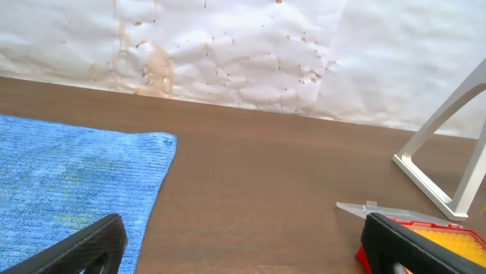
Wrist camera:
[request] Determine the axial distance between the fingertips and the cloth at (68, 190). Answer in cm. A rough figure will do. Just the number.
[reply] 16
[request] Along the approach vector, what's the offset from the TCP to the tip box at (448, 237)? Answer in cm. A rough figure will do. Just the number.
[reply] 14
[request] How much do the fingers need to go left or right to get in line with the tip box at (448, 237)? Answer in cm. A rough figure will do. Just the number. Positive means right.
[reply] +22
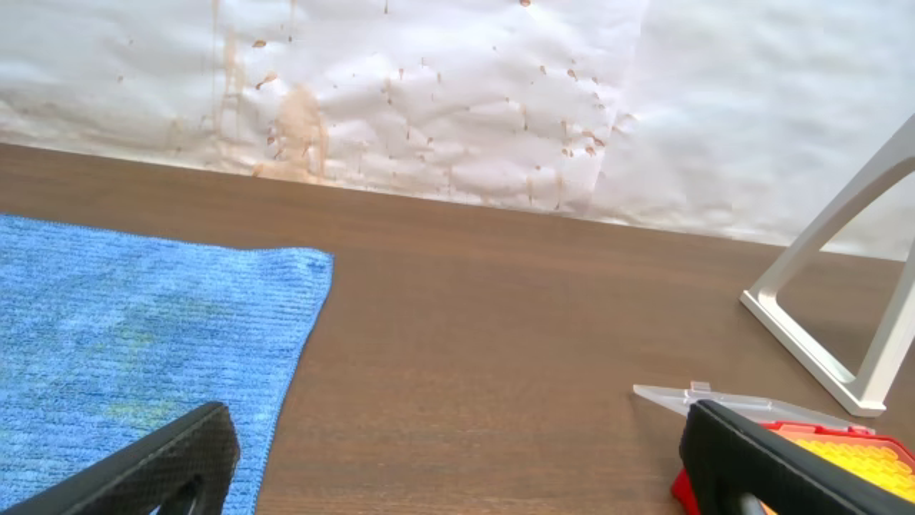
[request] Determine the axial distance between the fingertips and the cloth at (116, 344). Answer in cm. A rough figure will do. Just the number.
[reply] 17
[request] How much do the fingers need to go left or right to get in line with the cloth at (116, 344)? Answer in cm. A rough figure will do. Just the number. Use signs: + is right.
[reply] -24
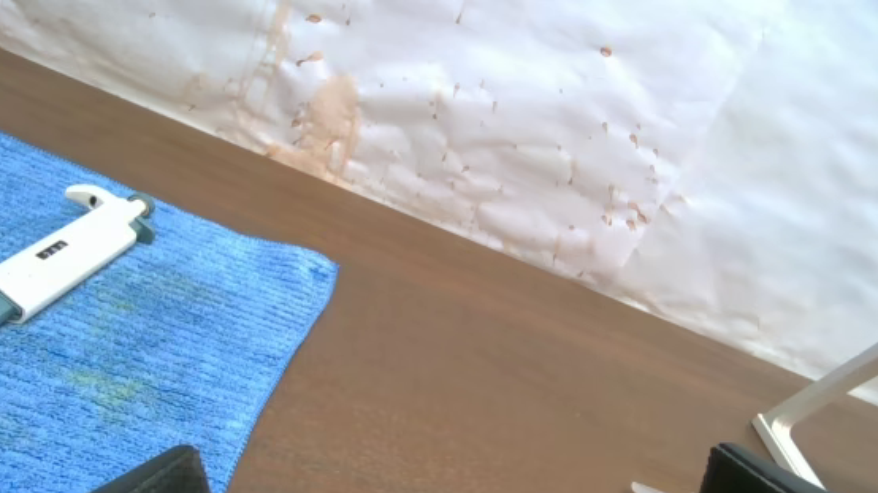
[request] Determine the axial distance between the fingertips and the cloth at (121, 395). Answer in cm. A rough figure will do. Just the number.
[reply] 13
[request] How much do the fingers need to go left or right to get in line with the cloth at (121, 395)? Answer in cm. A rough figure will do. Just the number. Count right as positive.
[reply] -18
